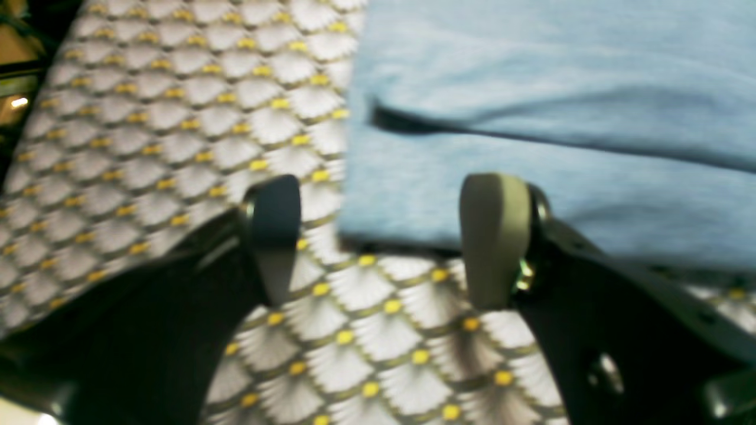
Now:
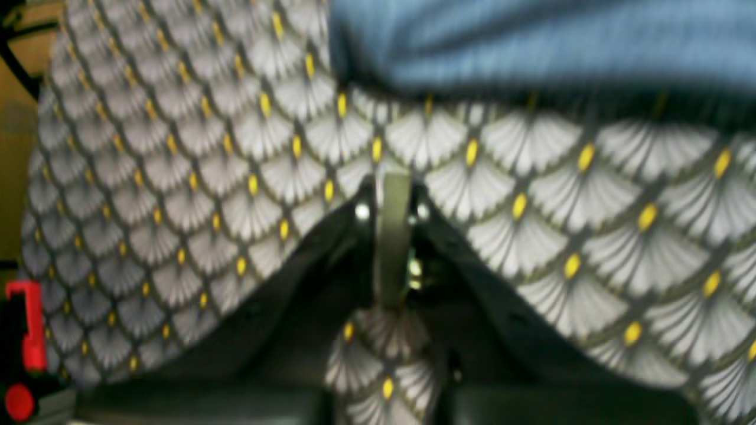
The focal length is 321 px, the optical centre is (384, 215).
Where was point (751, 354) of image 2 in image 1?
out of view
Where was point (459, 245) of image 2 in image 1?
on the gripper
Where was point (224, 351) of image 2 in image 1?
on the gripper
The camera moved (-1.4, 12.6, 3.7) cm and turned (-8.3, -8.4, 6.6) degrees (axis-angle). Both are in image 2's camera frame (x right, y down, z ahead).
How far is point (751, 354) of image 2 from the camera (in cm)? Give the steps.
Match in image 1: out of view, so can't triangulate
Depth ≈ 9.3 cm
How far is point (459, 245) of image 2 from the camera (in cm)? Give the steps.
Match in image 1: it moves with the camera, so can't triangulate
Depth ≈ 8.6 cm
